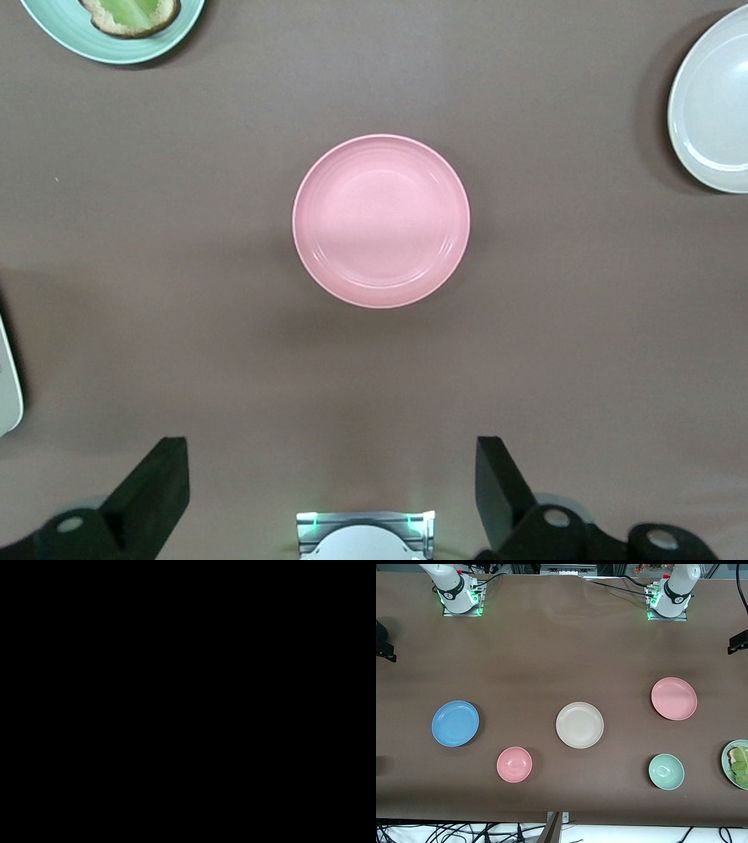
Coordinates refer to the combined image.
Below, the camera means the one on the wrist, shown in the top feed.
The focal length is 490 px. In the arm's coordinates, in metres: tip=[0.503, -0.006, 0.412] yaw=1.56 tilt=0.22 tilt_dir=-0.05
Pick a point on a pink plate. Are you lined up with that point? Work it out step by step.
Pink plate: at (381, 221)
Spot straight below the gripper: (357, 207)
Gap right in the picture ≈ 0.028 m
Gap up in the picture ≈ -0.016 m
Picture right, in the arm's axes = (cos(yaw), sin(yaw)) = (cos(1.56), sin(1.56)) = (0.011, 1.000)
Picture up, in the arm's axes = (-sin(yaw), cos(yaw)) = (-1.000, 0.011)
Move = gap right · picture right + gap up · picture up = 0.028 · (0.011, 1.000) + (-0.016) · (-1.000, 0.011) = (0.016, 0.028) m
Goal = tip + move = (0.503, -0.006) + (0.016, 0.028) = (0.519, 0.022) m
Distance to move = √(0.016² + 0.028²) = 0.032 m
Lined up (within 0.02 m)? 0.032 ≥ 0.02, so no
